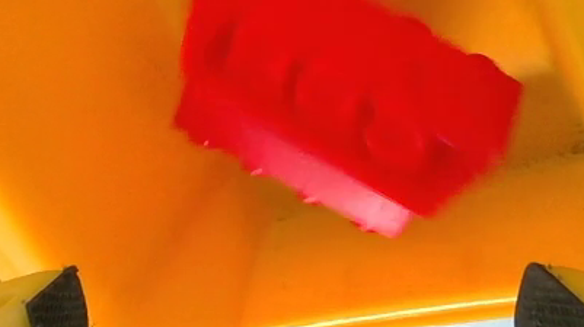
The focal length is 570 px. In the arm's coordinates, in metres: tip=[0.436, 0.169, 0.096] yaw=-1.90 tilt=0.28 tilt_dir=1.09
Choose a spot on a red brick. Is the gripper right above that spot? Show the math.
Red brick: pixel (341, 96)
Going straight down, the gripper lands at: (335, 202)
Offset right in the picture ≈ 0.000 m
Offset up in the picture ≈ 0.023 m
Picture right, in the arm's axes = (cos(yaw), sin(yaw)) = (cos(-1.90), sin(-1.90)) = (-0.323, -0.946)
Picture up, in the arm's axes = (-sin(yaw), cos(yaw)) = (0.946, -0.323)
Move = offset right · picture right + offset up · picture up = 0.000 · (-0.323, -0.946) + 0.023 · (0.946, -0.323) = (0.022, -0.007) m
Target = tip + move = (0.436, 0.169) + (0.022, -0.007) = (0.458, 0.162) m
Length of the move = √(0.022² + (-0.007)²) = 0.023 m
Lined up (within 0.02 m)? 0.023 ≥ 0.02, so no
